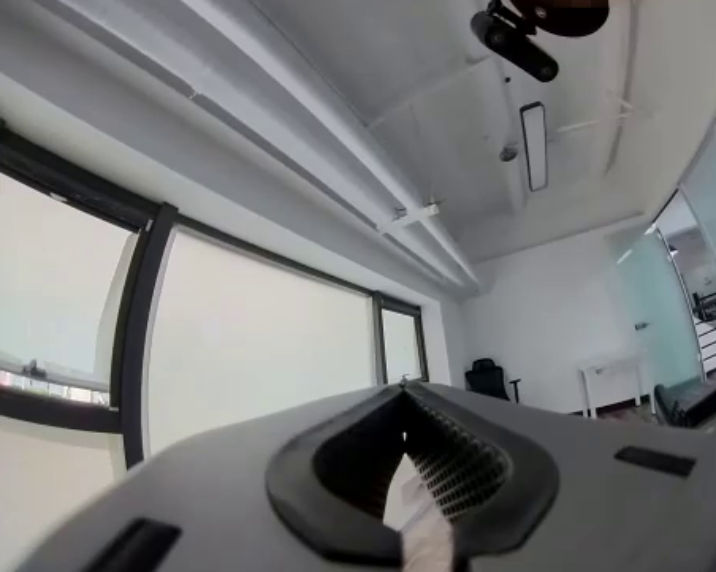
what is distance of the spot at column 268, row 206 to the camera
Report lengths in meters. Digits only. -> 1.11
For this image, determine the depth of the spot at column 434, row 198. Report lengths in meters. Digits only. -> 3.10
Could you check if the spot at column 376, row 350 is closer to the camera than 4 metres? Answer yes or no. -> Yes
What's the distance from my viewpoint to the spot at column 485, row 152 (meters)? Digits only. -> 2.31
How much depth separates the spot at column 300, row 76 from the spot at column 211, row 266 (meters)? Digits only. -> 0.52
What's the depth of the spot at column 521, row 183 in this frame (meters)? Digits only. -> 2.63
